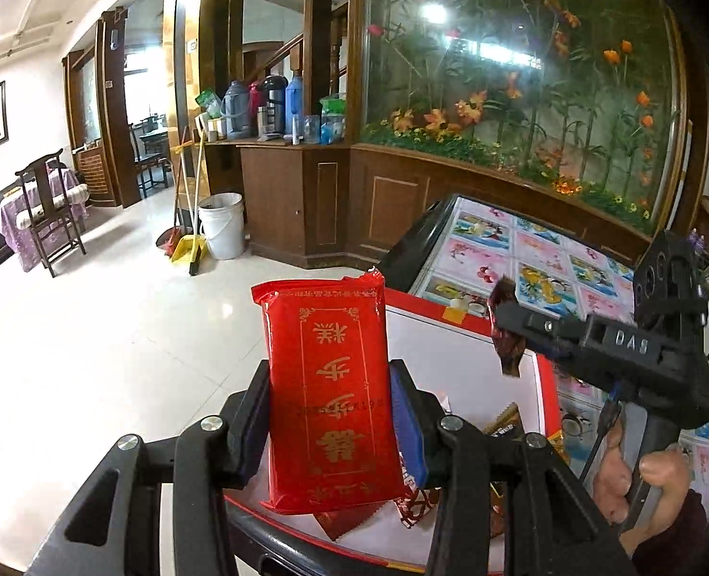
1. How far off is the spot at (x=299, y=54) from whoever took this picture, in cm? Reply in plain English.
In camera coordinates, the spot at (x=299, y=54) has a depth of 124.3 cm.
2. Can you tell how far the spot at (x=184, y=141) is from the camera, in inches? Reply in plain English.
In camera coordinates, the spot at (x=184, y=141) has a depth of 62.7 in.
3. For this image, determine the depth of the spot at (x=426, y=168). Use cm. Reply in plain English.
The spot at (x=426, y=168) is at a depth of 129.4 cm.
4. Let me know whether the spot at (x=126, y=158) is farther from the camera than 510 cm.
No.
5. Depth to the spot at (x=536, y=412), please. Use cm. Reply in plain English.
The estimated depth of the spot at (x=536, y=412) from the camera is 24.3 cm.
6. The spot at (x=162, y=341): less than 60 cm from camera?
No.
